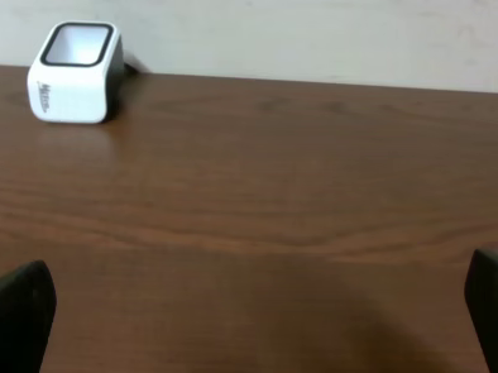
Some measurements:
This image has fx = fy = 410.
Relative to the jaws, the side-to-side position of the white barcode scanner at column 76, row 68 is 19.9 centimetres left.
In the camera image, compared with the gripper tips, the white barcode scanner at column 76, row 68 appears higher.
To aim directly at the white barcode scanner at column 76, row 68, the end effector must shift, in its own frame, down.
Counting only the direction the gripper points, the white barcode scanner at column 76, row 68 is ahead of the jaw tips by 37.7 centimetres.
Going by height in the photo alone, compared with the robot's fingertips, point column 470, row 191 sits higher.
